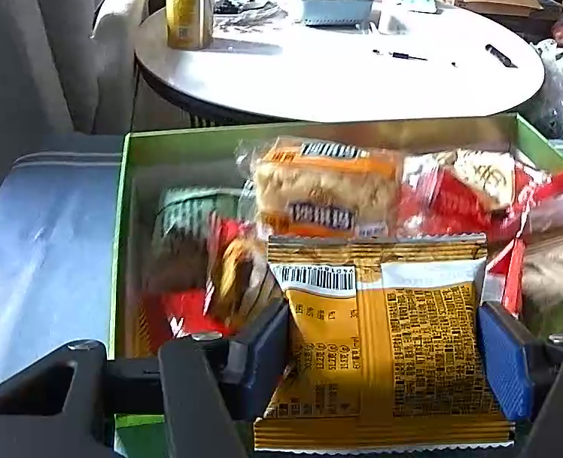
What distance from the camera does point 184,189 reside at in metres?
0.325

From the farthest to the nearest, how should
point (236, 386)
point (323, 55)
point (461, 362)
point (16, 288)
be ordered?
point (323, 55)
point (16, 288)
point (461, 362)
point (236, 386)

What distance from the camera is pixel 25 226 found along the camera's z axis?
0.366m

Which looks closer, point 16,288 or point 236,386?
point 236,386

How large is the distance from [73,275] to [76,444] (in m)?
0.280

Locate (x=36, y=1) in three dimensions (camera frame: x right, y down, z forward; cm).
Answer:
(-23.4, -20.0, 45.6)

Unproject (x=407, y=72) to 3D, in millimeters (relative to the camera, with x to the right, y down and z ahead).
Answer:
(193, -243, 839)

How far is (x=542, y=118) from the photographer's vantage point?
85.5 centimetres

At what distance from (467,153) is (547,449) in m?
0.309

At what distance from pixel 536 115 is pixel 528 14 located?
5.045 feet

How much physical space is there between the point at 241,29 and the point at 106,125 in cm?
36.1

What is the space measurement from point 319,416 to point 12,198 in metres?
0.337

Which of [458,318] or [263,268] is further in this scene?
[263,268]

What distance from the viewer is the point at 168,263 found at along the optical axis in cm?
28.4

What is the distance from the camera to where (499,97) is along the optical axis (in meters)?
0.787

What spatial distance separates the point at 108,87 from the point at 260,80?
0.222m

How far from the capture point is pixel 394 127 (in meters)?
0.361

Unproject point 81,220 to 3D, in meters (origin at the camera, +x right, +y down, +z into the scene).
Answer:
(-0.139, -0.004, 0.374)

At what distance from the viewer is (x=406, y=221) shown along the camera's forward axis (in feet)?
0.870

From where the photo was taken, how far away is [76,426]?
7.4 cm

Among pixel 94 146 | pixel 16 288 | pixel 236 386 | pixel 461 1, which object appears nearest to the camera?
pixel 236 386

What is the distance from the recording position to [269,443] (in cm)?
13.7

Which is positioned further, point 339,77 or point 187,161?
point 339,77
